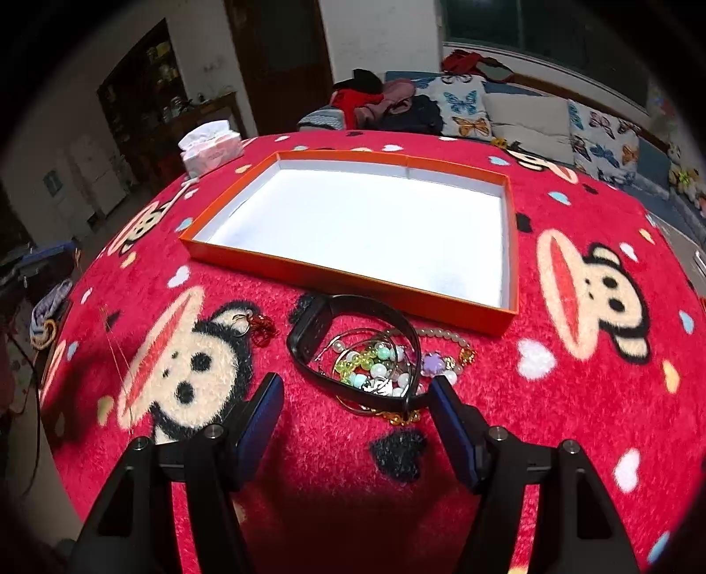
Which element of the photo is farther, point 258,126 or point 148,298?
point 258,126

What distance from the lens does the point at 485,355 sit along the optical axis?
161 millimetres

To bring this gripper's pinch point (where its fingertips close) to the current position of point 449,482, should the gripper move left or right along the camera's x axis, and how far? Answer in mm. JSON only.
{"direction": "right", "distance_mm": 50}

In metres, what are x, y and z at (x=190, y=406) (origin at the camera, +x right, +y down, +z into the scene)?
(-0.114, 0.071, 0.155)

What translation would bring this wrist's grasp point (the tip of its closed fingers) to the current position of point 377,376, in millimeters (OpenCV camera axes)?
(13, 5, 25)

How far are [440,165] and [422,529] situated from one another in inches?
12.76

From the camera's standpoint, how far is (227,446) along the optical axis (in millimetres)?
71

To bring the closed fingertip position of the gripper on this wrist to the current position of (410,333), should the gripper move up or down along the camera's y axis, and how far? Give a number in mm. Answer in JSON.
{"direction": "up", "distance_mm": 20}

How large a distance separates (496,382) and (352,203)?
0.217 meters

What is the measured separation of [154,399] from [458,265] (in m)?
0.266

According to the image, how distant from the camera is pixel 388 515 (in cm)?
10.8

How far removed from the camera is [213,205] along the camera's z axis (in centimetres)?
26.2

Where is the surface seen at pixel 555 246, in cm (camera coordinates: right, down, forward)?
(20.0, -5.8, 21.0)

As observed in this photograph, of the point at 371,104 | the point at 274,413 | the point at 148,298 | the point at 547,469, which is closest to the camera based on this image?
the point at 547,469

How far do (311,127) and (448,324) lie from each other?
52.72 inches

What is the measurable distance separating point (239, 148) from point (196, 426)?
1.657 ft

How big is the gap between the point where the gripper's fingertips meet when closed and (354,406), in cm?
3.2

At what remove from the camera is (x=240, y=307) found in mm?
205

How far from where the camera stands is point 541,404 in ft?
0.434

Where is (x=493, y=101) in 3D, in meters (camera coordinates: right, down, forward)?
(0.841, -1.224, 1.120)

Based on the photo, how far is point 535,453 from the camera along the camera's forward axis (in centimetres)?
6.4

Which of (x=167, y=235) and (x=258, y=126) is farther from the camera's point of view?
(x=258, y=126)

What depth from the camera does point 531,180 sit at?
11.26 inches

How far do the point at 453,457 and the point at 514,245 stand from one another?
0.553 feet

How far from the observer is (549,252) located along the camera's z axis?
0.207 metres

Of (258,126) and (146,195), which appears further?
(146,195)

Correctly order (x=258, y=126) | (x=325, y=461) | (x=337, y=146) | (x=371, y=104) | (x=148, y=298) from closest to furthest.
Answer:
(x=325, y=461), (x=148, y=298), (x=337, y=146), (x=371, y=104), (x=258, y=126)
